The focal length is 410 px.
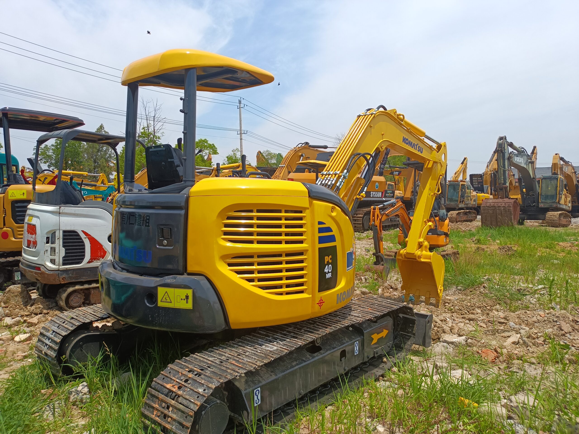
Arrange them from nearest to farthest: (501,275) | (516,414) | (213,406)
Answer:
(213,406) < (516,414) < (501,275)

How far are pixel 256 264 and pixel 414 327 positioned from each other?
219cm

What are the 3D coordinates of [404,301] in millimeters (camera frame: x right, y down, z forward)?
(1632, 1206, 5898)

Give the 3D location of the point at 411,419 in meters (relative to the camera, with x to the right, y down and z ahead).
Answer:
(0.87, 1.44, 2.93)

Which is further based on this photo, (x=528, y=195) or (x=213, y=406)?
(x=528, y=195)

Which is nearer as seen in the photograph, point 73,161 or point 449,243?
point 449,243

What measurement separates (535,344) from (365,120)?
3.17 m

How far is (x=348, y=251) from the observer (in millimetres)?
3564

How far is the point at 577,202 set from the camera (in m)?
21.0

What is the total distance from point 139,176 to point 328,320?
843 centimetres

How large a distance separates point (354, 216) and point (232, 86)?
467 inches

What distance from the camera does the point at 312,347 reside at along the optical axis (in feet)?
11.1

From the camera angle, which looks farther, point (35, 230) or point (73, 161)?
point (73, 161)

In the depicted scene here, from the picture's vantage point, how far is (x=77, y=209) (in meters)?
5.79

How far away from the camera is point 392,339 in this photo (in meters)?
4.21

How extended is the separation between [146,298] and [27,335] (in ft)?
10.3

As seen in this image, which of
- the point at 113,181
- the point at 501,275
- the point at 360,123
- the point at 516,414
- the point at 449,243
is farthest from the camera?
the point at 113,181

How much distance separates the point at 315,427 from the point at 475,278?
4939 mm

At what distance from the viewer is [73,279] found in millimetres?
5773

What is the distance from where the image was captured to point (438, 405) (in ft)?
10.1

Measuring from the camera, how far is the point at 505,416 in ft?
9.54

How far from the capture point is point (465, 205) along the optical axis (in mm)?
22875

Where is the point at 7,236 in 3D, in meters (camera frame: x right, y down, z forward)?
(-5.05, 0.35, 7.41)
